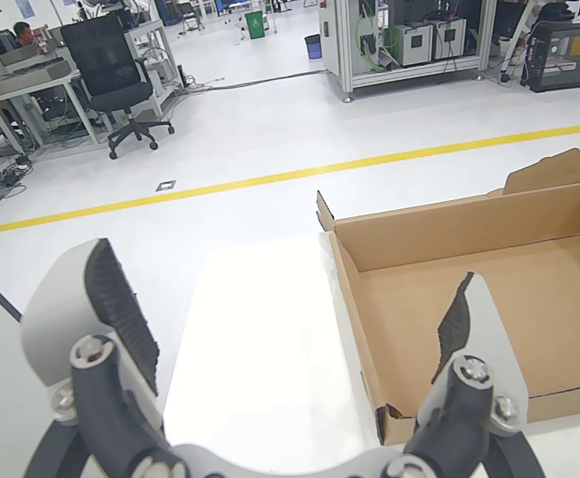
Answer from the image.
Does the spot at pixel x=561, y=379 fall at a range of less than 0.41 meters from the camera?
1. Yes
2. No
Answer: 1
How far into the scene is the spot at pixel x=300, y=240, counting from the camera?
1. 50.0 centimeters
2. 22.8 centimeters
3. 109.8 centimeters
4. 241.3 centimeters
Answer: 1
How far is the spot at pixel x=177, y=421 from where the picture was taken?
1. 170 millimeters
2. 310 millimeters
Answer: 2
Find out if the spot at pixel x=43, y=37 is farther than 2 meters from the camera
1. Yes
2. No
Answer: 1
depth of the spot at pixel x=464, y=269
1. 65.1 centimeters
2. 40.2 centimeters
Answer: 2
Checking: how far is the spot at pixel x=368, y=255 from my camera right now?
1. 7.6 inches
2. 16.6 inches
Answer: 2
